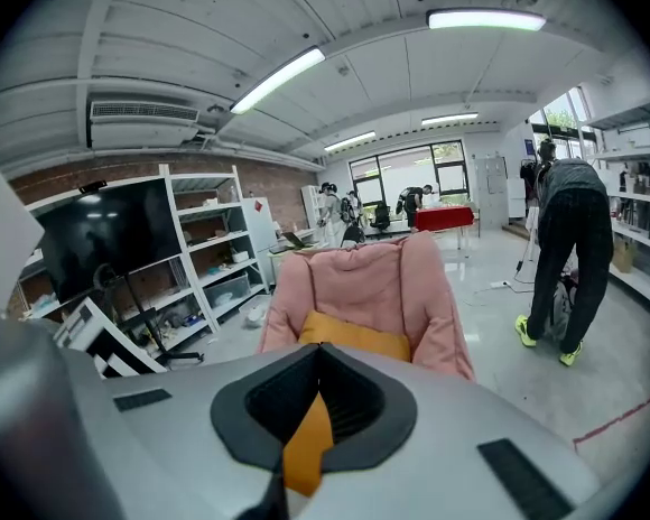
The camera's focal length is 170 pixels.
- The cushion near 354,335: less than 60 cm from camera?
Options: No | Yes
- Yes
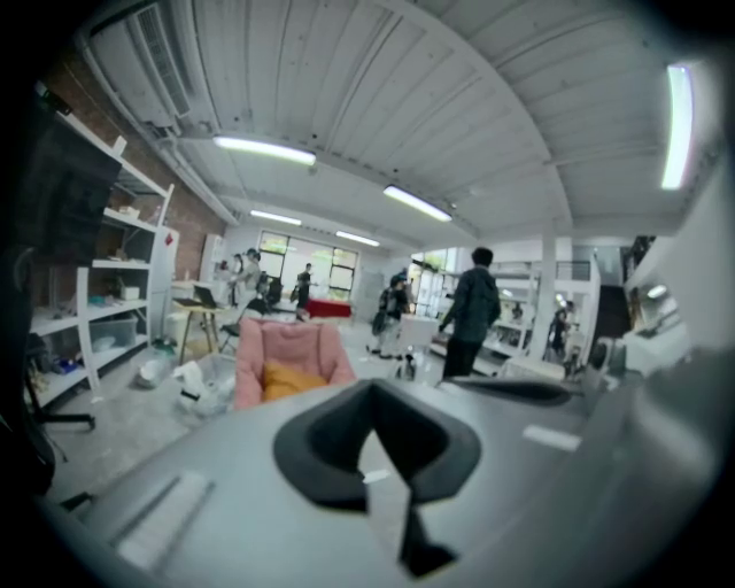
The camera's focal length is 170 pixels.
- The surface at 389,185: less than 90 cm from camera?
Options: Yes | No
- No
